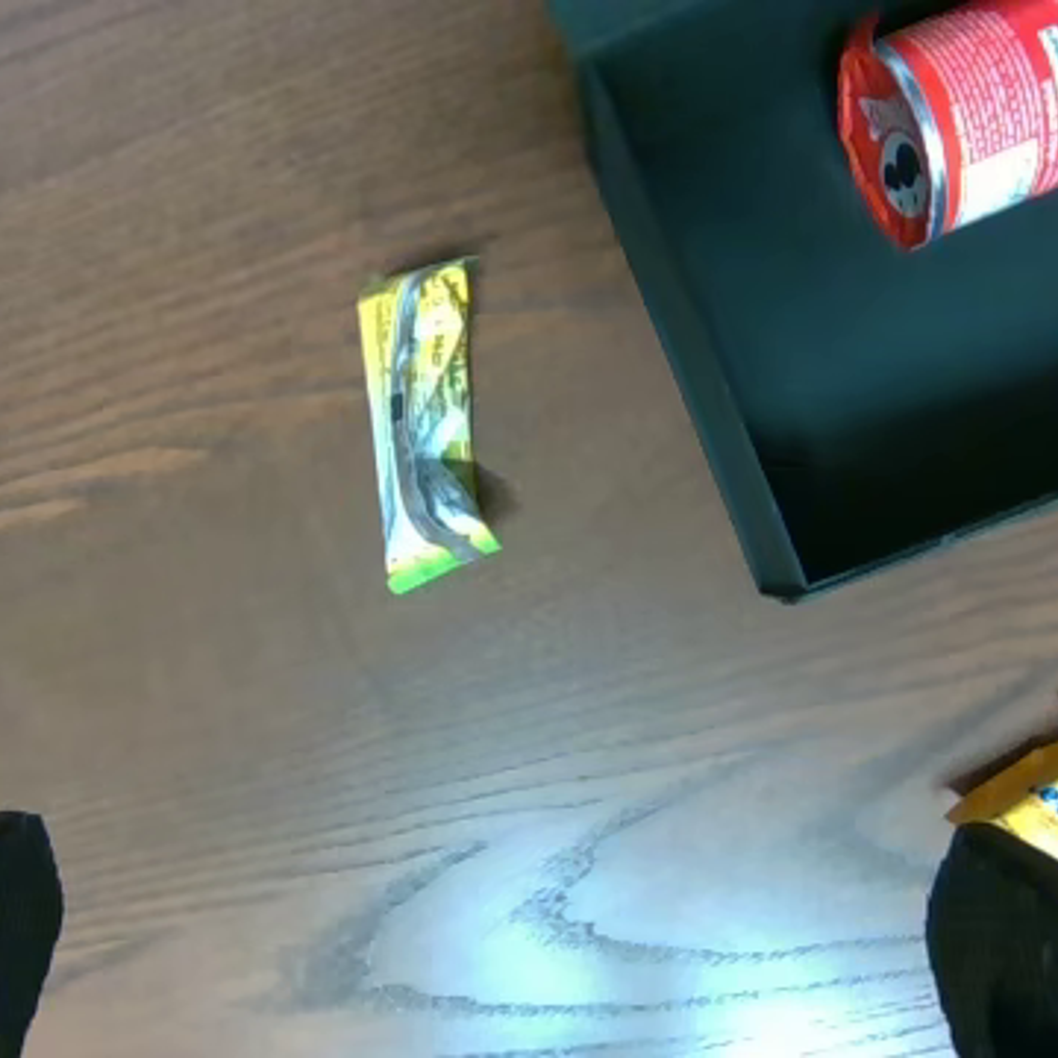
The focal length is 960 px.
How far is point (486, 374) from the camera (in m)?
0.377
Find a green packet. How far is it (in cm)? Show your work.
Position in the image: (415, 307)
Edge pixels: (411, 274), (443, 572)
Span in the image = √((443 - 411)² + (572 - 274)²) = 300 px
Actual span ≈ 11.2 cm
Distance = focal length · actual span / span in the image = 960 · 11.2 / 300 = 35.8 cm
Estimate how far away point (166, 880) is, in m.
0.392
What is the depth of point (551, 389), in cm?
37.3
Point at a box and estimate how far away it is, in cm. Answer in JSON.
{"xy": [927, 386], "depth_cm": 34.7}
